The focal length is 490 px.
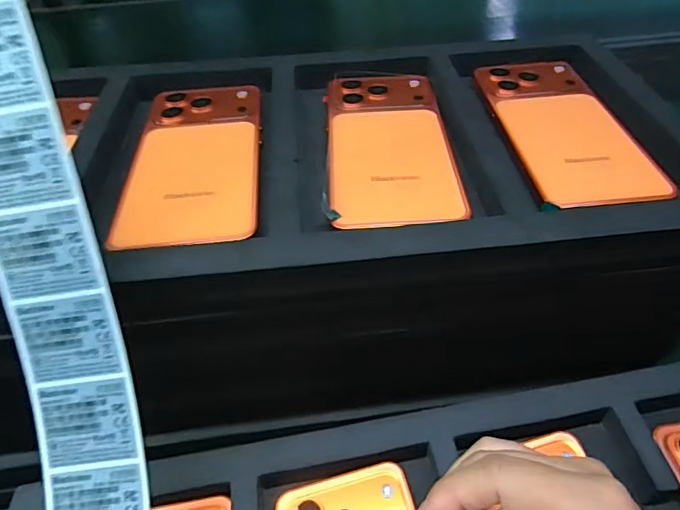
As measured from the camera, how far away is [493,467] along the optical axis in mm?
185

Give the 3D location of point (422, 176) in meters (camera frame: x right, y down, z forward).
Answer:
(0.048, -0.046, 0.281)

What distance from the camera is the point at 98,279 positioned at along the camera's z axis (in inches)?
8.05

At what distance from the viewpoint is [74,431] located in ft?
0.717

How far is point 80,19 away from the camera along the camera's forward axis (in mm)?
1145

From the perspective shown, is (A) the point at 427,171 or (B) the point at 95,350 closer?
(B) the point at 95,350

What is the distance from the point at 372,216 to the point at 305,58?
0.171 meters

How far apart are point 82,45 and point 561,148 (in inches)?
49.89

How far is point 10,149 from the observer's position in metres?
0.193

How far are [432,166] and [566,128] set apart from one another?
9.8cm

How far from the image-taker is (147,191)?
28.0cm

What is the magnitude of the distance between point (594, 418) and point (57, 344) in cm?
29.9

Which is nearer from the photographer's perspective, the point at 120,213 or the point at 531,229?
the point at 531,229

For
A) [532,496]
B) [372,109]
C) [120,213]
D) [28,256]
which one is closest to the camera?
[532,496]

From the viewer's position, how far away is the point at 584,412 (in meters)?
0.302

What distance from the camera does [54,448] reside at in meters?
0.220

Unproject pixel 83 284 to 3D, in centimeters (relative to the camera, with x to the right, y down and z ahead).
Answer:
(-10.4, 1.2, 20.6)

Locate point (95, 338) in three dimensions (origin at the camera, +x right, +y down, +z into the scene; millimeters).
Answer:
(-101, 34, 211)

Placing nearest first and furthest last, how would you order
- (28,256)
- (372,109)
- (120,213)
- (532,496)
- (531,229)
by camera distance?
(532,496) < (28,256) < (531,229) < (120,213) < (372,109)

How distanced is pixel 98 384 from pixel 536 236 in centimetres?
20.4

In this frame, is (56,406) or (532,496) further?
(56,406)

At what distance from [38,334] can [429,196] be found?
0.195 metres

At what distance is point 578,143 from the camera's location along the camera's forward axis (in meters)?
0.296
